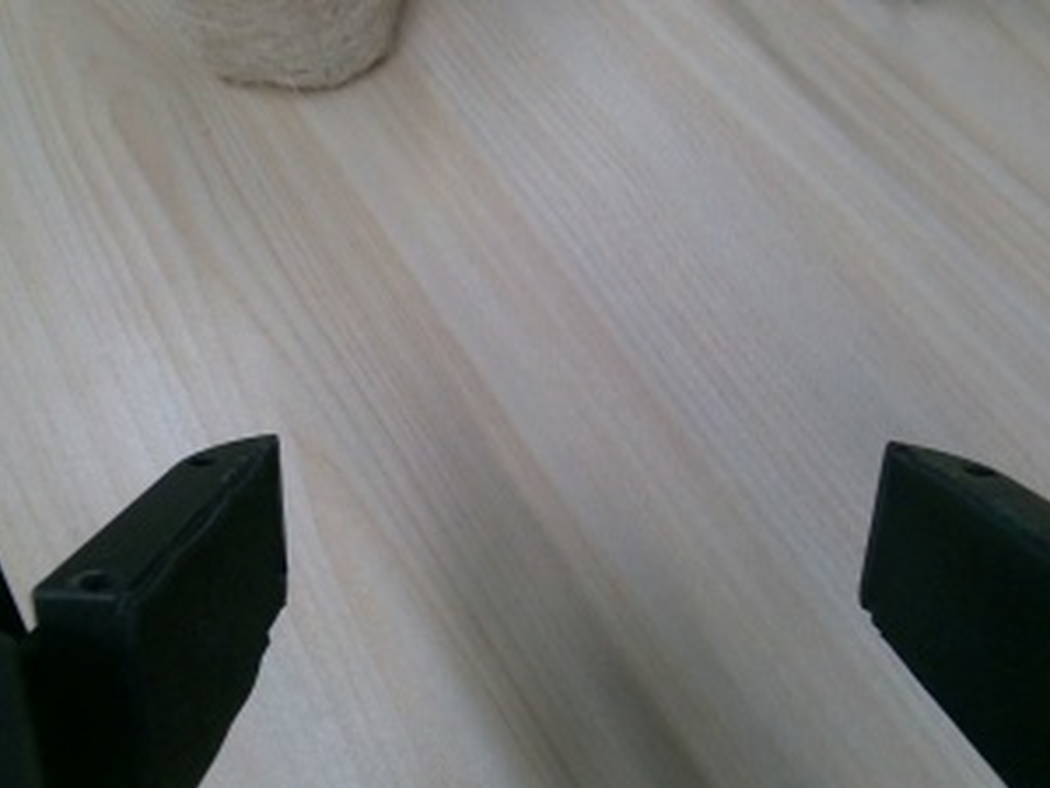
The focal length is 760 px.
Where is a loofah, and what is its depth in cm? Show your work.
Location: (274, 43)
Edges: (197, 43), (390, 43)
Size in pixels = 390 - 197 = 193 px
Actual size ~ 4.7 cm
Depth = focal length * actual size / size in pixels = 760 * 4.7 / 193 = 18.5 cm
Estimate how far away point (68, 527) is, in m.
0.162
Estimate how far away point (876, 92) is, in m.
0.172
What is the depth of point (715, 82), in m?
0.176
